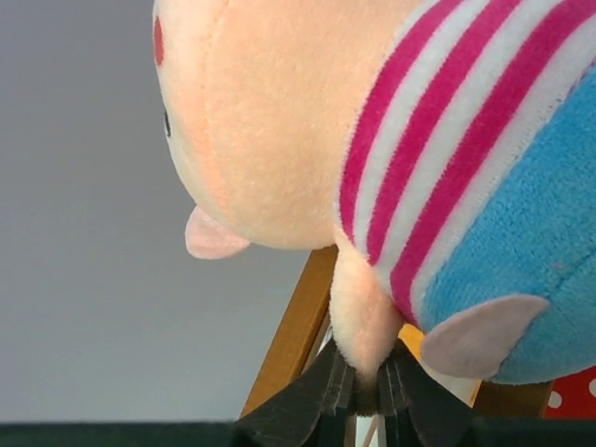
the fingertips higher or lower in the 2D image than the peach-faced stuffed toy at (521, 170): lower
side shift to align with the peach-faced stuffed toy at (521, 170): 3.2 cm to the right
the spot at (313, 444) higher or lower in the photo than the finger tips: lower
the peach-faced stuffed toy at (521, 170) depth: 8.9 cm
